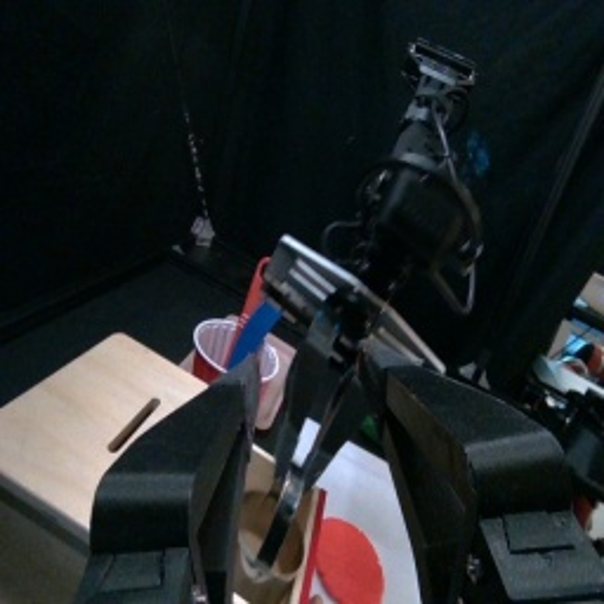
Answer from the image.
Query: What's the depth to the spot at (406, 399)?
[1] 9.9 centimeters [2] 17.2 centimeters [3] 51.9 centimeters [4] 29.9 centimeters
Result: 1
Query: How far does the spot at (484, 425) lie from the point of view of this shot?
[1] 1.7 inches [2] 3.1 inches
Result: 2
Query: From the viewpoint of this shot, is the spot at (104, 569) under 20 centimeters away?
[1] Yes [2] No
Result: 1
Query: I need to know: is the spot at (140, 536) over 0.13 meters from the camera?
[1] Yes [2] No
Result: 2
